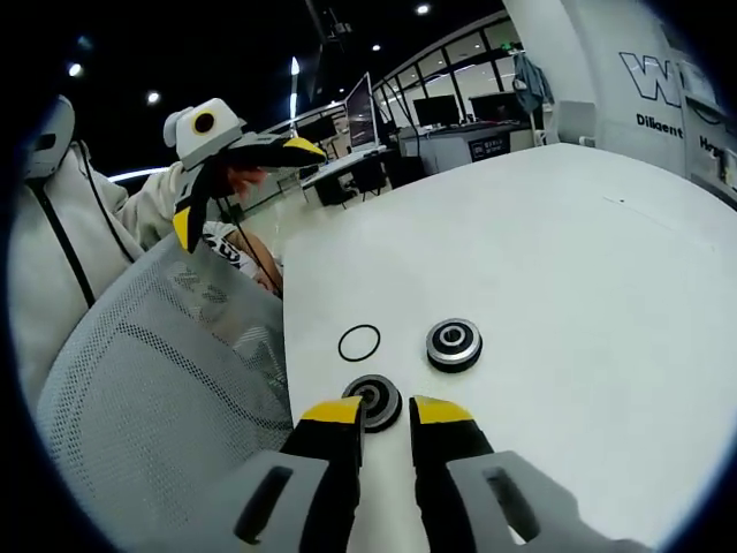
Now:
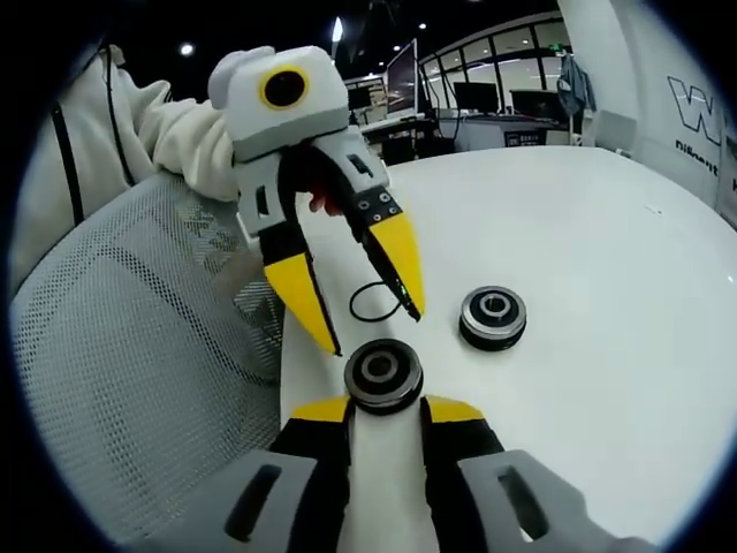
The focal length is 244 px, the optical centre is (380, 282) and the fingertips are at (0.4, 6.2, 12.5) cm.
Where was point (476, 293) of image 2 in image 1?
[437, 327]
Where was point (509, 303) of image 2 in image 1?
[464, 332]
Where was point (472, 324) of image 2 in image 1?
[436, 354]
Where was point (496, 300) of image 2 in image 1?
[453, 331]
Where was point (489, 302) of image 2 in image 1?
[448, 334]
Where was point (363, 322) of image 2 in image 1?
[350, 361]
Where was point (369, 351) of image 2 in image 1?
[357, 386]
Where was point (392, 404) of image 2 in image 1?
[378, 425]
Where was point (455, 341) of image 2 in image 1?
[425, 368]
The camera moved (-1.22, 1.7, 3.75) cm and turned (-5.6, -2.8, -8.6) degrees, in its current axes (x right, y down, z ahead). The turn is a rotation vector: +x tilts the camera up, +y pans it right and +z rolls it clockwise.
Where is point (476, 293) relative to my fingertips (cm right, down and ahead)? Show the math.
Match in image 1: (437, 327)
Lens distortion: too large to triangulate
Estimated depth ≈ 14.8 cm
Right of the camera ≈ 6.1 cm
Down from the camera ≈ 0.7 cm
From the fingertips = (right, down, depth) - fingertips = (6.1, 0.7, 14.8) - (0.4, 6.2, 12.5) = (5.7, -5.5, 2.3) cm
Between the fingers? no
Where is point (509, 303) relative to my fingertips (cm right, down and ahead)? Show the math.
Match in image 1: (464, 332)
Lens distortion: too large to triangulate
Estimated depth ≈ 13.1 cm
Right of the camera ≈ 7.7 cm
Down from the camera ≈ 1.2 cm
From the fingertips = (right, down, depth) - fingertips = (7.7, 1.2, 13.1) - (0.4, 6.2, 12.5) = (7.3, -5.0, 0.6) cm
Between the fingers? no
